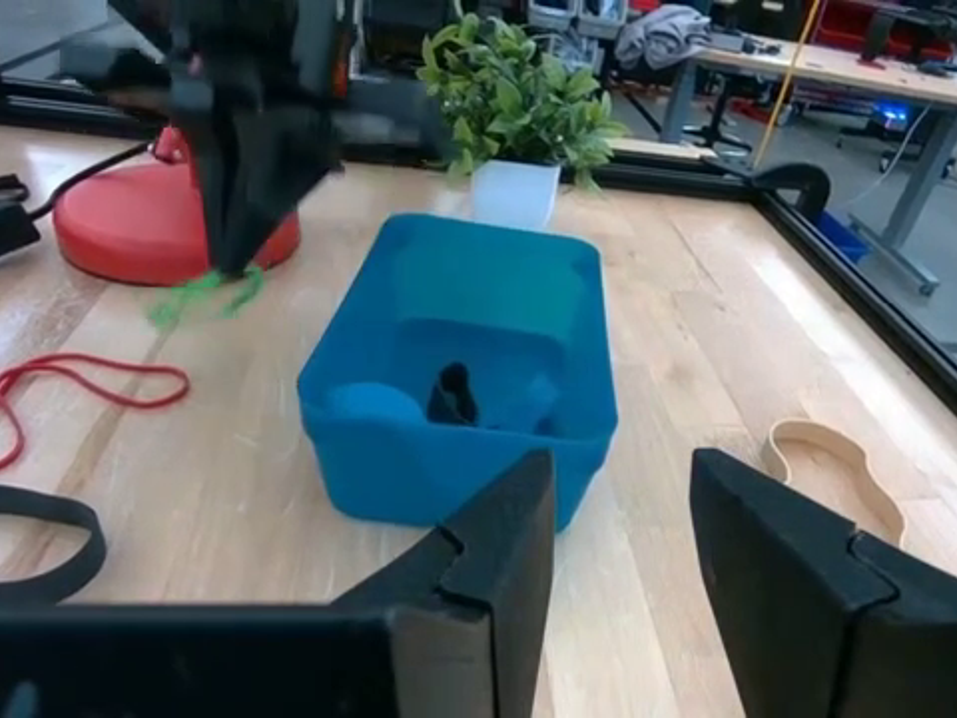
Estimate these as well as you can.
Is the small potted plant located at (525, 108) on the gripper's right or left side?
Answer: left
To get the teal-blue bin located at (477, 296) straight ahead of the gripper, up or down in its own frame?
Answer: down
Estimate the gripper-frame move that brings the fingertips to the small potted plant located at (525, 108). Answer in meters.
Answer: 0.03 m to the left; 0.07 m up; 0.39 m forward
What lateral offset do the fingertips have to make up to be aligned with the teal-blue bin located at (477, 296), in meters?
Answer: 0.06 m to the left
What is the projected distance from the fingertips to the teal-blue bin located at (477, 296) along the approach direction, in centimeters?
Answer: 30 cm
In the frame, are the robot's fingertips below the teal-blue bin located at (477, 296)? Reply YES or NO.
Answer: YES
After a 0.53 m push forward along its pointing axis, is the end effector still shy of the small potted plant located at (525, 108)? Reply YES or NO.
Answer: NO
